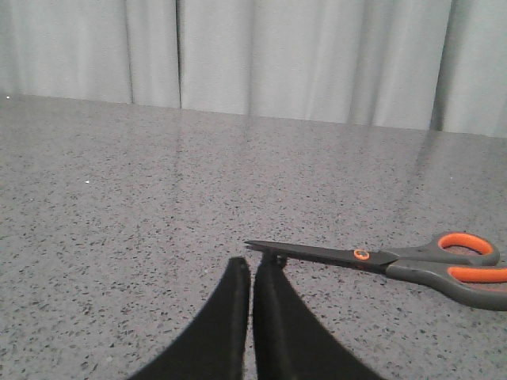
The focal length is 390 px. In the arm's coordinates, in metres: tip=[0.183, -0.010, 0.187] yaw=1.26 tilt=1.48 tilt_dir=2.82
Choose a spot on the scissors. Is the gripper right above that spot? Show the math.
Scissors: pixel (430, 265)
Where the gripper would land: below the image
Gap right in the image ≈ 0.130 m
Gap up in the image ≈ 0.122 m
Image right, in the arm's axes = (cos(yaw), sin(yaw)) = (cos(1.26), sin(1.26)) = (0.306, 0.952)
Image up, in the arm's axes = (-sin(yaw), cos(yaw)) = (-0.952, 0.306)
Move = gap right · image right + gap up · image up = 0.130 · (0.306, 0.952) + 0.122 · (-0.952, 0.306) = (-0.076, 0.161) m
New position = tip + move = (0.183, -0.010) + (-0.076, 0.161) = (0.107, 0.151) m
Distance to move = √((-0.076)² + 0.161²) = 0.178 m
Lined up (within 0.02 m)? 0.178 ≥ 0.02, so no
